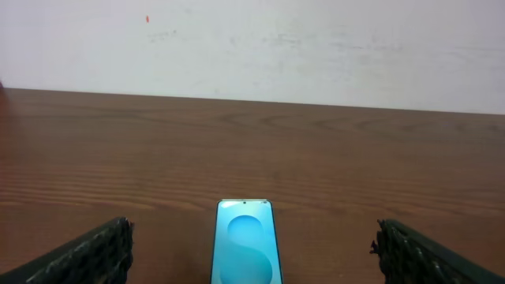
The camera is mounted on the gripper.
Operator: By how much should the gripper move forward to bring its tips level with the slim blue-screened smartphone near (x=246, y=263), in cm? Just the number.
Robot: 10.5
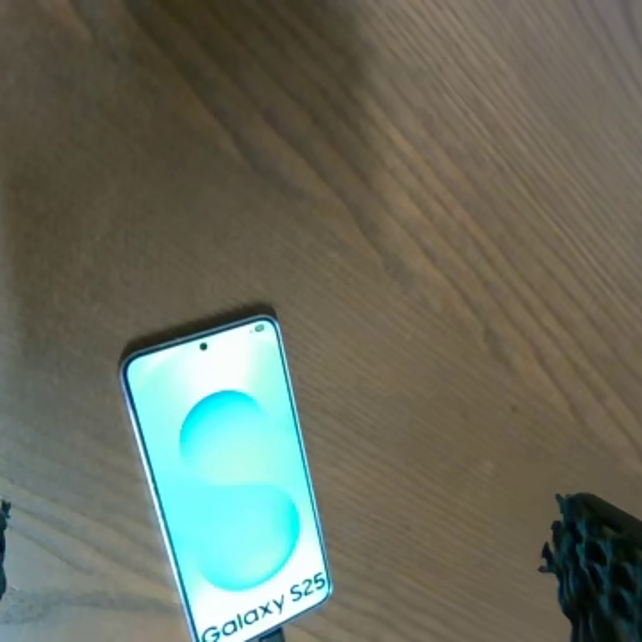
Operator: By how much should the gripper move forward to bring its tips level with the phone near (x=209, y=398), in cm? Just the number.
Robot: 13.3
